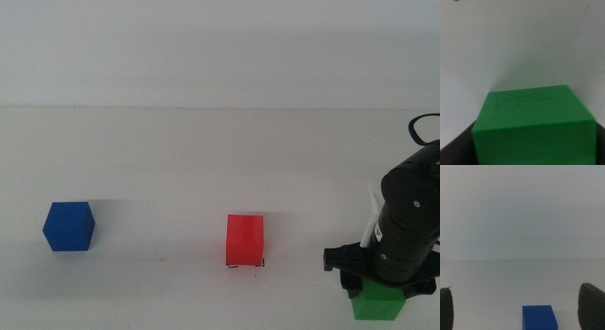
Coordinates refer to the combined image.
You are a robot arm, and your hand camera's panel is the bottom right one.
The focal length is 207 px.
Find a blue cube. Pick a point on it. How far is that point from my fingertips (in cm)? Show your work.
Where the fingertips would meet: at (515, 301), depth ≈ 11.9 cm
Blue cube: at (539, 317), depth ≈ 33.8 cm
Forward = object depth - fingertip depth = 33.8 - 11.9 = 21.9 cm
Right of the fingertips ≈ 4.6 cm
Down from the fingertips ≈ 8.2 cm
Distance = √(forward² + right² + down²) = √(21.9² + 4.6² + 8.2²) = 23.8 cm
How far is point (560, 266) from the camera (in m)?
0.609
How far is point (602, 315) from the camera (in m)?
0.091
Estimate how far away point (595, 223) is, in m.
0.610
